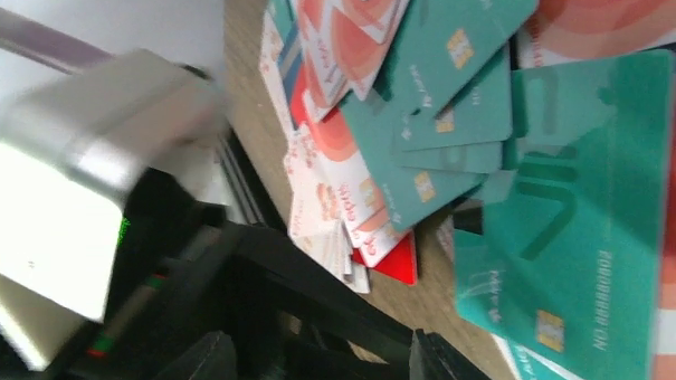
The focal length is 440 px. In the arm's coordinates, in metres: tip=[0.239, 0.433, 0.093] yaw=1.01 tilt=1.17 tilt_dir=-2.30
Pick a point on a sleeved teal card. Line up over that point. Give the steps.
Sleeved teal card: at (413, 191)
Where the gripper would land: (562, 293)
Error right in the image ≈ -0.064 m
Error up in the image ≈ 0.015 m
Image right, in the arm's axes = (cos(yaw), sin(yaw)) = (cos(1.01), sin(1.01)) = (0.532, 0.847)
Image up, in the arm's axes = (-sin(yaw), cos(yaw)) = (-0.847, 0.532)
Move = error right × image right + error up × image up = -0.064 × (0.532, 0.847) + 0.015 × (-0.847, 0.532) = (-0.047, -0.046) m
Target = tip + move = (0.239, 0.433) + (-0.047, -0.046) = (0.192, 0.387) m
Distance to move = √((-0.047)² + (-0.046)²) = 0.066 m
Lined up before the move (within 0.02 m)? 0.066 ≥ 0.02, so no
